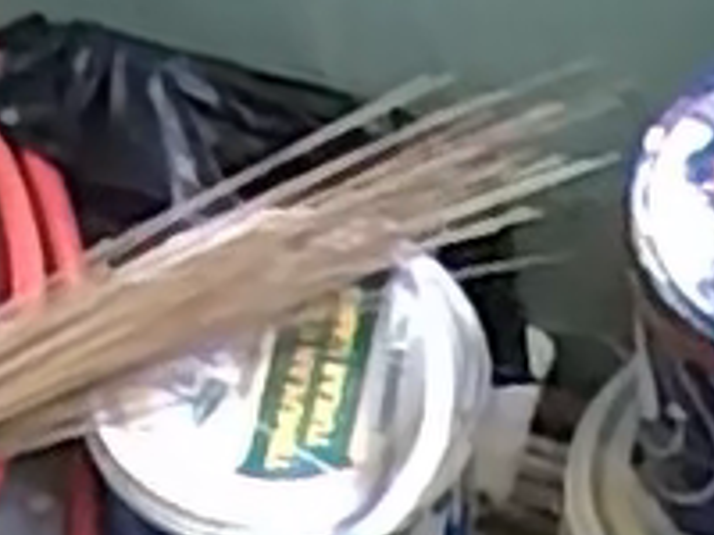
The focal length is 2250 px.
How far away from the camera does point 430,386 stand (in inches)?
38.10

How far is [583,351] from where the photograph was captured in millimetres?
1164

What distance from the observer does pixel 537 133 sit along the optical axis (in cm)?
91.6

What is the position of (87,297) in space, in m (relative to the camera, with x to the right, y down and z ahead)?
(-0.118, 0.013, 0.993)

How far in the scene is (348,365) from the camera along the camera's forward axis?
974 mm

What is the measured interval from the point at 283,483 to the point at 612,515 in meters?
0.14

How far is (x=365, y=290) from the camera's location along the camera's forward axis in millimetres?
972

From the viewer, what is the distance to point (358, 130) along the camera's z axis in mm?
964

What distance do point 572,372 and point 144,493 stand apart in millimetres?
295

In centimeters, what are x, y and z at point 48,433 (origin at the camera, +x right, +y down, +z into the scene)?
(-13.3, 7.2, 97.7)

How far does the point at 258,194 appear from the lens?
38.65 inches

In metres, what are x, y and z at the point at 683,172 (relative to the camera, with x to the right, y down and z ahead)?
(0.124, -0.036, 0.850)

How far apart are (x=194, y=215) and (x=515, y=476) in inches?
10.72

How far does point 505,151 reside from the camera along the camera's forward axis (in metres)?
0.92

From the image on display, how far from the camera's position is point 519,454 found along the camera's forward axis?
1.18m

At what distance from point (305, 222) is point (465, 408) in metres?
0.11

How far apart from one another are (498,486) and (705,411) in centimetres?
33.8
